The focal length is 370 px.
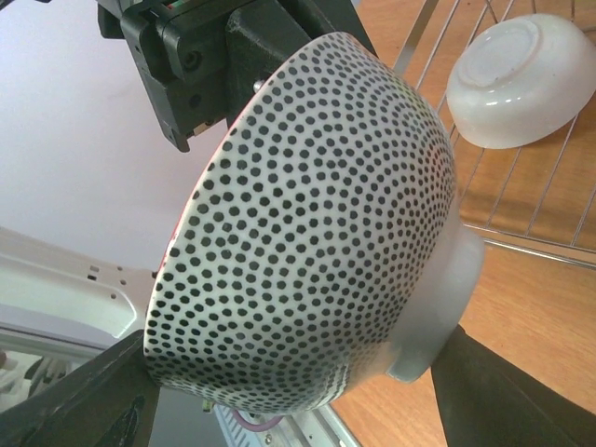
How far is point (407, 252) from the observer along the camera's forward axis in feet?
0.25

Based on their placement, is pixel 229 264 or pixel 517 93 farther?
pixel 517 93

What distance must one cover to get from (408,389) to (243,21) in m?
0.30

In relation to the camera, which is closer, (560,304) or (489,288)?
(560,304)

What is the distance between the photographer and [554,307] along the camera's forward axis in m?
0.25

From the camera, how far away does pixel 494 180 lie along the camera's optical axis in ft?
1.07

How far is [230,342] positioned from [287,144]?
0.04 m

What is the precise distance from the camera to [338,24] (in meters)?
0.13

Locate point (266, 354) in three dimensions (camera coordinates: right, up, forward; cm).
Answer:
(-0.6, -2.7, 7.3)

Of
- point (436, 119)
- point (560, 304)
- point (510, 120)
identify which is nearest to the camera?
point (436, 119)

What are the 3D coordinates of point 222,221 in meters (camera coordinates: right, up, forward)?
(-0.013, 0.000, 0.065)

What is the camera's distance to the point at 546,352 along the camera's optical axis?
24.6 cm

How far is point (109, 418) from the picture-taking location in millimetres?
69

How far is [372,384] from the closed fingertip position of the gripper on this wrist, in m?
0.27

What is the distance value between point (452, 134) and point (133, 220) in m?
0.56

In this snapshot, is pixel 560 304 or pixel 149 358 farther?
pixel 560 304

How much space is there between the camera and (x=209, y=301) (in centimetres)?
6.8

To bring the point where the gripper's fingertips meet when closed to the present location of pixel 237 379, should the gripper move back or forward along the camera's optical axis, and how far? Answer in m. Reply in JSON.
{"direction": "back", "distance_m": 0.018}

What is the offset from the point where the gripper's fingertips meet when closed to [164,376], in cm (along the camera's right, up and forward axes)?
(-3.0, -0.1, -1.4)

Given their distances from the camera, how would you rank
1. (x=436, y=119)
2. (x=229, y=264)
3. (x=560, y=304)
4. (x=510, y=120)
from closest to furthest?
1. (x=229, y=264)
2. (x=436, y=119)
3. (x=560, y=304)
4. (x=510, y=120)

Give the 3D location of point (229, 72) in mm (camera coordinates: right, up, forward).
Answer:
(-26, 58, 143)

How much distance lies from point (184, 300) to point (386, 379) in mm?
302

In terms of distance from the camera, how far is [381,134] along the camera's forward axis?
73 mm

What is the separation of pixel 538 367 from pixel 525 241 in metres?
0.09

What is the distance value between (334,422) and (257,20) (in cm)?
34.0

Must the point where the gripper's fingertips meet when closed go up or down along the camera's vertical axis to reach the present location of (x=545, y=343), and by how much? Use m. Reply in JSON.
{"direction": "down", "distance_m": 0.050}

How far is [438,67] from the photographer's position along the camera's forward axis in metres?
0.44
